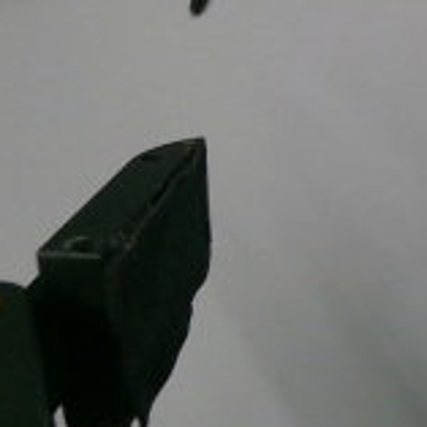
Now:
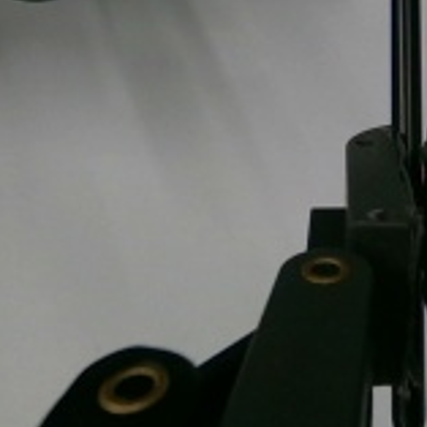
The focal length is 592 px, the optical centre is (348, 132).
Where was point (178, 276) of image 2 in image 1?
[10, 95]
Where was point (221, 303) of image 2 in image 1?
[48, 106]
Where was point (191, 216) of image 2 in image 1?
[24, 57]
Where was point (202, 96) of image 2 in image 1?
out of view
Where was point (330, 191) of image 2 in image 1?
[142, 25]
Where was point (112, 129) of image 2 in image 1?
out of view
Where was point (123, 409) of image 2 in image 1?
on the gripper
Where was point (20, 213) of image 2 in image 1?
out of view
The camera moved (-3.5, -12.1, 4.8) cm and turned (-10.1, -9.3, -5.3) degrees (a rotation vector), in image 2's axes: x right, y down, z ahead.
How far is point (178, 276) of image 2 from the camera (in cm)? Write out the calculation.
Match in image 1: (10, 95)
Lens distortion: small
Corrected for the turn = (10, 95) rotated by (10.1, 9.3, 5.3) degrees = (129, -31)
Shift in y = -31 - 276 = -307 px
Pixels from centre = -31 - 132 = -163 px
Depth = (focal length × move down - pixels from centre × move ahead) / shift = (592 × (-12.1) - (-163) × 4.8) / (-307) = (-7163.2 - (-782.4)) / (-307) = -6380.8 / (-307) = 20.8 cm
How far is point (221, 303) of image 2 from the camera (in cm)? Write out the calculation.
Match in image 1: (48, 106)
Lens distortion: small
Corrected for the turn = (48, 106) rotated by (10.1, 9.3, 5.3) degrees = (163, -18)
Shift in y = -18 - 303 = -321 px
Pixels from centre = -18 - 132 = -150 px
Depth = (focal length × move down - pixels from centre × move ahead) / shift = (592 × (-12.1) - (-150) × 4.8) / (-321) = (-7163.2 - (-720)) / (-321) = -6443.2 / (-321) = 20.1 cm
